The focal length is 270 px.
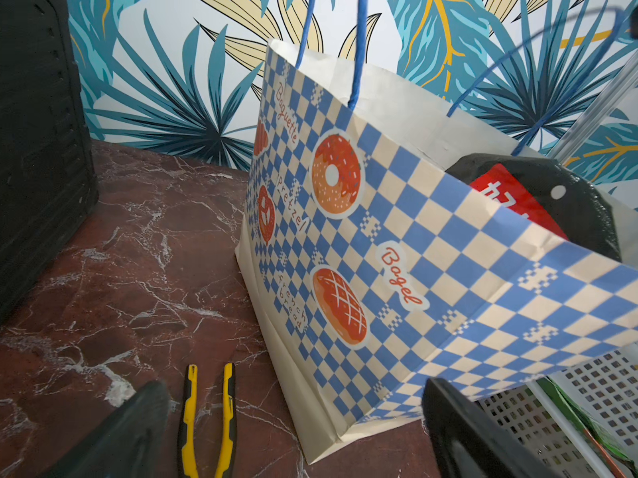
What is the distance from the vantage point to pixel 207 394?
0.268m

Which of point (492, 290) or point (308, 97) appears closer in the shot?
point (492, 290)

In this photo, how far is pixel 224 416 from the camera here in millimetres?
254

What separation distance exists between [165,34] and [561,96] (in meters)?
0.885

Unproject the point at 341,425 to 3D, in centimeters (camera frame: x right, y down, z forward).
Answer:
(1.6, 13.2, 20.5)

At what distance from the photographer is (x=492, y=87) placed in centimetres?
66.0

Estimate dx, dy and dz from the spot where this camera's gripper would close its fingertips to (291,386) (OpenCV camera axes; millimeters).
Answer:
(-20, 89, 175)

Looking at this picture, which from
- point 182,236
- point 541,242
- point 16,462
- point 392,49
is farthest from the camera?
point 392,49

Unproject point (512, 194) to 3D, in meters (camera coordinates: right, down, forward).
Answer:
(0.146, -0.032, 0.218)

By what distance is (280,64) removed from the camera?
0.202 metres

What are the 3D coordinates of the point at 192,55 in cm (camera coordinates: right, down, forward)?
(-23.8, -32.3, 48.1)

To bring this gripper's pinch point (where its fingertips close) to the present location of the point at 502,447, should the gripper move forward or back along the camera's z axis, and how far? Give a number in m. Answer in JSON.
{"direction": "back", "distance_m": 0.027}

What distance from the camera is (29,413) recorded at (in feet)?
0.677

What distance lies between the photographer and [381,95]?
34.3 centimetres

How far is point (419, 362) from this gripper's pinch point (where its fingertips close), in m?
0.078

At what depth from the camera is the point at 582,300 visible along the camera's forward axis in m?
0.121

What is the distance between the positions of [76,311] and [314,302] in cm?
27.6

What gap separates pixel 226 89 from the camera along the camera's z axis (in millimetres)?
530

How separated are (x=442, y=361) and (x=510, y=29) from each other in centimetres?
72.6

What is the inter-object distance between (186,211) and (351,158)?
386 millimetres

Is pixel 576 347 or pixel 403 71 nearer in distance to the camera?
pixel 576 347

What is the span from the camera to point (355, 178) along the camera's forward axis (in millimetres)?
151

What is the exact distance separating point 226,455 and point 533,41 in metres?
0.880

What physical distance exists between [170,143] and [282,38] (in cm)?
31.1

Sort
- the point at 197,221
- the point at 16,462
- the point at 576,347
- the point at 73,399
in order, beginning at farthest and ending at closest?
the point at 197,221 > the point at 73,399 > the point at 16,462 > the point at 576,347

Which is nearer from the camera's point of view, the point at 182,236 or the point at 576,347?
the point at 576,347

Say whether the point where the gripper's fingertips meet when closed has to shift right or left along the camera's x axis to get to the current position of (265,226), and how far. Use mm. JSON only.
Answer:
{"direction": "left", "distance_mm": 45}
